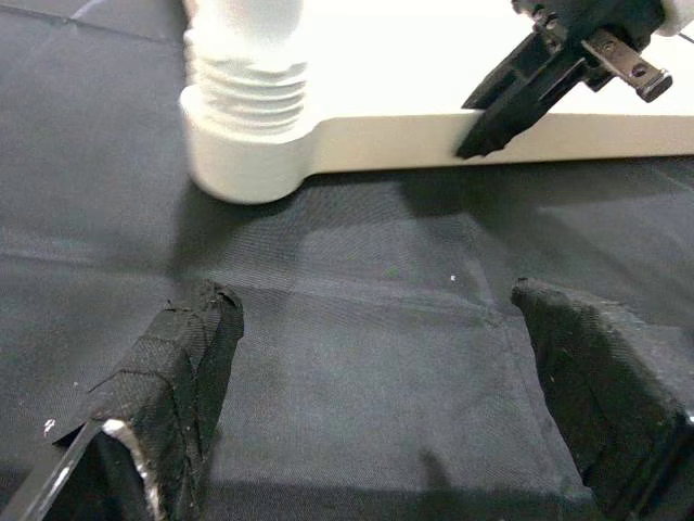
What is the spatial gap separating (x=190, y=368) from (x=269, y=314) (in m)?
0.103

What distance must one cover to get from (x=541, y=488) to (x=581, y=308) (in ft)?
0.353

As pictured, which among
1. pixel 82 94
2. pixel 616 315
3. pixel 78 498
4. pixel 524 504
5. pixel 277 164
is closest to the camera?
pixel 78 498

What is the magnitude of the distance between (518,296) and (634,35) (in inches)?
6.43

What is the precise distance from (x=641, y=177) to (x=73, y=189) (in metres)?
0.357

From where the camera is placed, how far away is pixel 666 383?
2.48 inches

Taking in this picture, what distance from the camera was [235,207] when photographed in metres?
0.206

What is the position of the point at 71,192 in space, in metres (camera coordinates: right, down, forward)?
(-0.121, -0.031, 0.191)

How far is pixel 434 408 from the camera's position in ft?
0.546

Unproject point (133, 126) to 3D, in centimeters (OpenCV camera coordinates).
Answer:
(-11.2, -7.1, 22.8)

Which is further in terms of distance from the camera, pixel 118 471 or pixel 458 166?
pixel 458 166

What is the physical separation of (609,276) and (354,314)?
151 mm

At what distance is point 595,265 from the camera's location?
240 mm

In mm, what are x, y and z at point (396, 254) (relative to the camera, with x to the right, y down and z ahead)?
(23, -4, 212)

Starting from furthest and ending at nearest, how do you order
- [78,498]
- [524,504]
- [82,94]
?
[82,94], [524,504], [78,498]

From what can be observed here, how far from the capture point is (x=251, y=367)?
0.159 metres

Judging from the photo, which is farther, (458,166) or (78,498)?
(458,166)

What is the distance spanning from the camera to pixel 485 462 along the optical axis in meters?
0.158

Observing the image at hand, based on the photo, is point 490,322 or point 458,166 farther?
point 458,166

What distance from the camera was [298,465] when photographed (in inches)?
5.62

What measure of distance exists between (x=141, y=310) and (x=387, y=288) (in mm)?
101

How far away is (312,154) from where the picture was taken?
21.2cm

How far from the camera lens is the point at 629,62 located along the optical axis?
0.612ft
